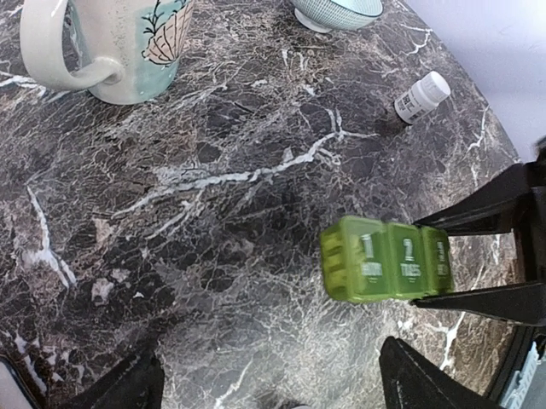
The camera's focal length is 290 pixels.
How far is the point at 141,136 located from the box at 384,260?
About 6.5 inches.
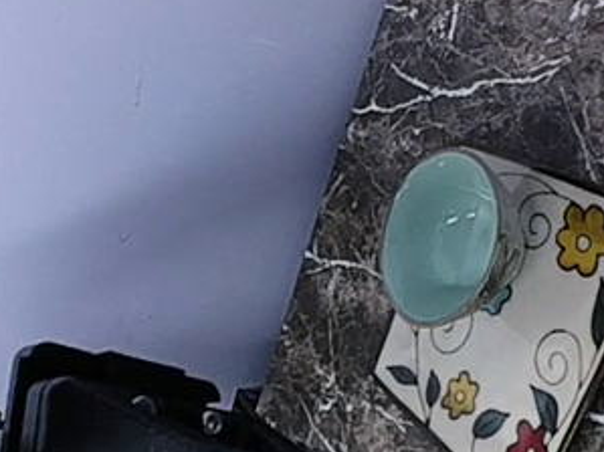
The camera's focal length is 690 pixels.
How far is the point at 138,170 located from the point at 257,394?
About 11.9 inches.
